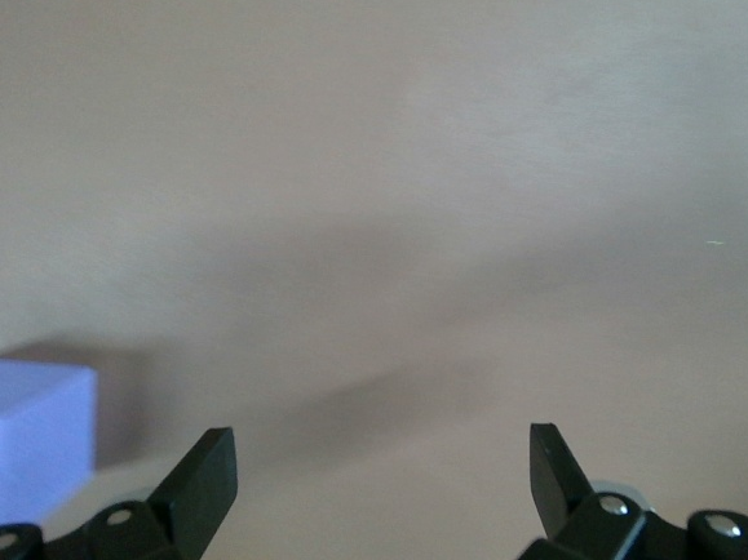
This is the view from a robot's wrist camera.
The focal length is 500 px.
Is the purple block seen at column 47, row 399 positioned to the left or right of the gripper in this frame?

left

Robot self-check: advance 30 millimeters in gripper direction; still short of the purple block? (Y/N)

Y

